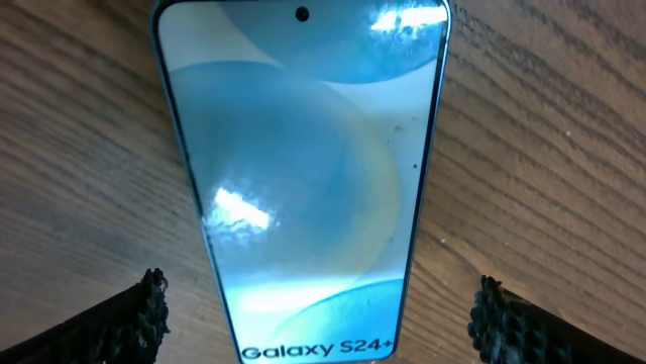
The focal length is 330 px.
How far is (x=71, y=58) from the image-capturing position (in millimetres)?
90

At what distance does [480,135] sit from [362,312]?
0.084 meters

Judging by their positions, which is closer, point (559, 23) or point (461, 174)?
point (559, 23)

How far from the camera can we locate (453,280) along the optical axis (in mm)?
149

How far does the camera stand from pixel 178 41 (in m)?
0.080

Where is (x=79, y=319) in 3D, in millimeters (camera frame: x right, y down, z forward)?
(-51, 28, 67)

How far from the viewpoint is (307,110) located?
91 millimetres

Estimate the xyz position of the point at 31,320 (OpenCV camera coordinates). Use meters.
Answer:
(-0.126, 0.059, 0.140)

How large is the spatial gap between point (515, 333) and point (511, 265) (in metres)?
0.080

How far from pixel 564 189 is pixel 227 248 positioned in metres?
0.131

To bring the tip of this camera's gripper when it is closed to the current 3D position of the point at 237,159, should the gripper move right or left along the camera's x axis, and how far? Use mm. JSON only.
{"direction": "left", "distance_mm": 25}

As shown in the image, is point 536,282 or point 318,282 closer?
point 318,282

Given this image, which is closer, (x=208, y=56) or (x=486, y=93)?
(x=208, y=56)

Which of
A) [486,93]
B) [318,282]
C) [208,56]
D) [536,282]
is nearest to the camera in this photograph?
[208,56]

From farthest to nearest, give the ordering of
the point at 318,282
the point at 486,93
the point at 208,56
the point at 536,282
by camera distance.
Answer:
the point at 536,282
the point at 318,282
the point at 486,93
the point at 208,56

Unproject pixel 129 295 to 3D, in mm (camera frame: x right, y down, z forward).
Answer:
(-48, 28, 80)

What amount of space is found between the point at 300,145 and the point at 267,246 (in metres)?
0.041

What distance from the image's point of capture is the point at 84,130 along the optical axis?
3.96 inches

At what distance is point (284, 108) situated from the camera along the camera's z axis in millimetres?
90

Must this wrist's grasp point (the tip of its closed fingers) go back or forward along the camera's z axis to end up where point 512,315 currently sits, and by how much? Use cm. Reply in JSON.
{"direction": "back", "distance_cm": 1.7}

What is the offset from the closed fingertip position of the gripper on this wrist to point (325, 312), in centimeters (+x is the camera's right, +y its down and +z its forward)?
(0.2, 2.0, 4.1)

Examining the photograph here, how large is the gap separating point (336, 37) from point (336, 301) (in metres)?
0.099

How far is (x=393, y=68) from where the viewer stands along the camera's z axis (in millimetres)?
87

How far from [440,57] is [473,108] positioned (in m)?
0.029

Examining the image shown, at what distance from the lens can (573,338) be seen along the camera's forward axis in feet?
0.205

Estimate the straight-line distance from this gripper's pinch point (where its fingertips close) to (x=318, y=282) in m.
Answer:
0.032

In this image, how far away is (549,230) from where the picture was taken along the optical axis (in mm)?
139
